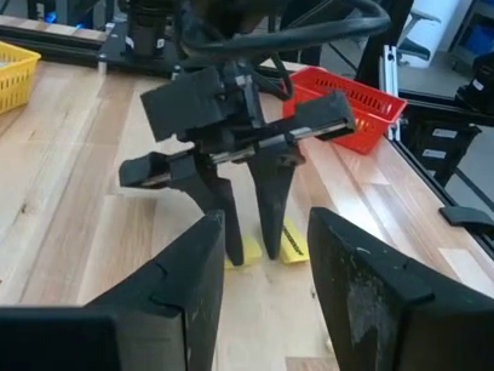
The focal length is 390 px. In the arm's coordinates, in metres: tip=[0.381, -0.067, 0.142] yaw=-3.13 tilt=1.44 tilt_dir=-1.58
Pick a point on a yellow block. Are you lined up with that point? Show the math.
Yellow block: at (293, 255)
Going straight down, the gripper lands: below the picture
Offset right in the picture: about 0.065 m
Offset up in the picture: about 0.154 m
Picture right, in the arm's axes = (cos(yaw), sin(yaw)) = (cos(-3.13), sin(-3.13)) = (-1.000, -0.012)
Picture up, in the arm's axes = (-sin(yaw), cos(yaw)) = (0.012, -1.000)
Move = offset right * picture right + offset up * picture up = 0.065 * (-1.000, -0.012) + 0.154 * (0.012, -1.000) = (-0.063, -0.155) m
Target = tip + move = (0.381, -0.067) + (-0.063, -0.155) = (0.318, -0.222) m
Length of the move = sqrt((-0.063)^2 + (-0.155)^2) = 0.167 m
Lined up (within 0.02 m)? 0.167 >= 0.02, so no
